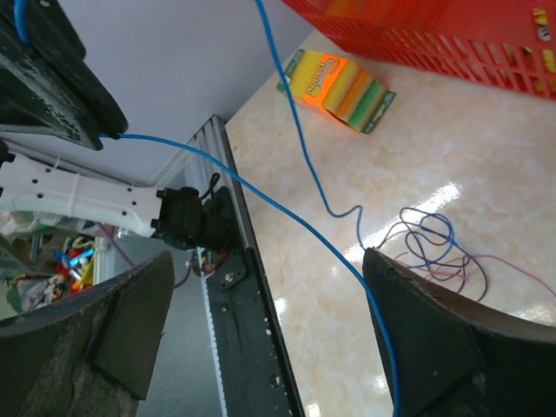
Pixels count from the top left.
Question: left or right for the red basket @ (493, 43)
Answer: My answer: right.

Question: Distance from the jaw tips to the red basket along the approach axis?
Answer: 0.211 metres.

